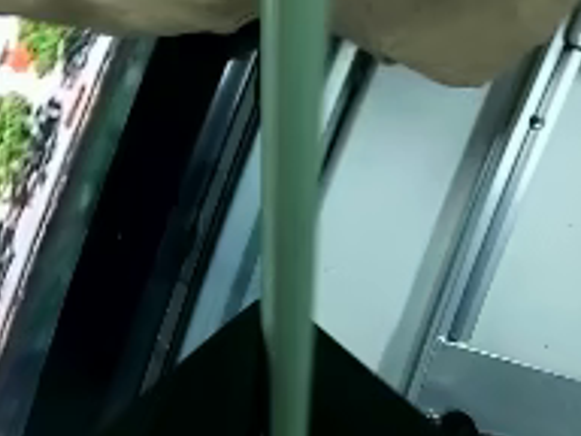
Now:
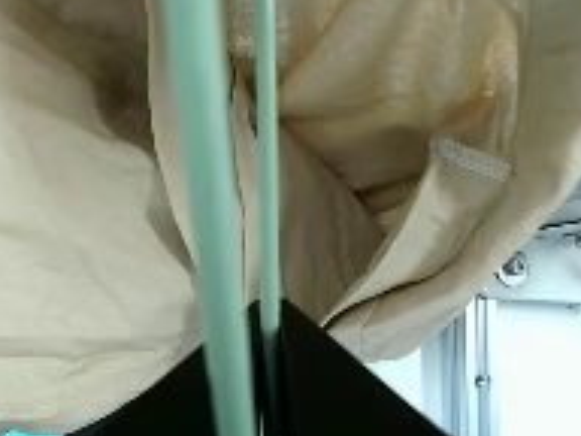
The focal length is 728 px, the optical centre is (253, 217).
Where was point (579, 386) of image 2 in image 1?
out of view
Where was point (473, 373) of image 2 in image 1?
[530, 113]
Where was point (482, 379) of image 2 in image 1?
[537, 121]
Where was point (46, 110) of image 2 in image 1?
out of view
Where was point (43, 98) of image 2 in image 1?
out of view
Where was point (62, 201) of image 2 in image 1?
out of view
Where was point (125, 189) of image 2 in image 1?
out of view
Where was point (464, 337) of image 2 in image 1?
[535, 77]
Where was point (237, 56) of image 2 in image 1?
out of view
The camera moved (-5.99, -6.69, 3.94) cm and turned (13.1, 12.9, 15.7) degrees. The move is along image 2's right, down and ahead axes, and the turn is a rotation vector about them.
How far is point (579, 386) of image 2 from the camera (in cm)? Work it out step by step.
Match in image 1: out of view, so can't triangulate
Estimated depth: about 37.3 cm
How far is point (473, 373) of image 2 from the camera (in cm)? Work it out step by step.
Match in image 1: (530, 113)
Lens distortion: small
Corrected for the turn = (530, 113) rotated by (-13.1, -12.9, -15.7) degrees = (340, 235)
Disparity in y = 235 - 373 = -138 px
Pixels from centre = 235 - 217 = 18 px
Depth = (focal length * move down - pixels from centre * move ahead) / disparity = (728 * (-6.69) - 18 * 3.94) / (-138) = (-4870.32 - 70.92) / (-138) = -4941.24 / (-138) = 35.8 cm
